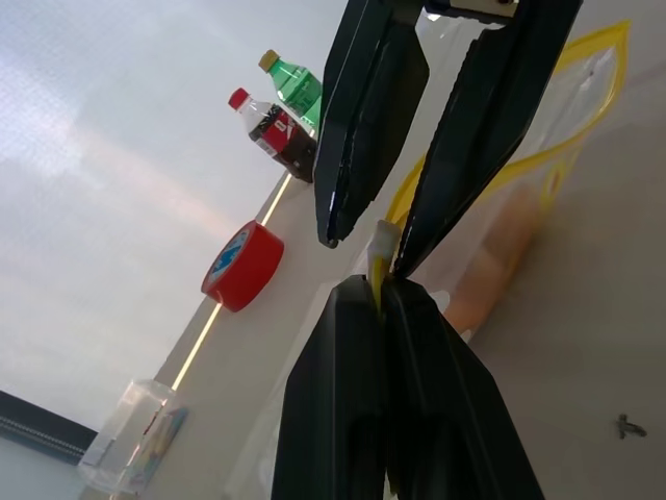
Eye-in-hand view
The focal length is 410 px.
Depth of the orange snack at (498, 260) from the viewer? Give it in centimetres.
19.3 cm
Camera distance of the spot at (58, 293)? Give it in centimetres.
73.6 cm
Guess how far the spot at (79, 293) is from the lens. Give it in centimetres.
75.3 cm
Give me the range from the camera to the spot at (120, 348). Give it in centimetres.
78.1 cm
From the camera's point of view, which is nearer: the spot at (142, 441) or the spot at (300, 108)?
the spot at (142, 441)
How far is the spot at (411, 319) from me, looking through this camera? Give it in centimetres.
7.0 cm
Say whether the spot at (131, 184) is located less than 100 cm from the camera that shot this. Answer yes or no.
yes
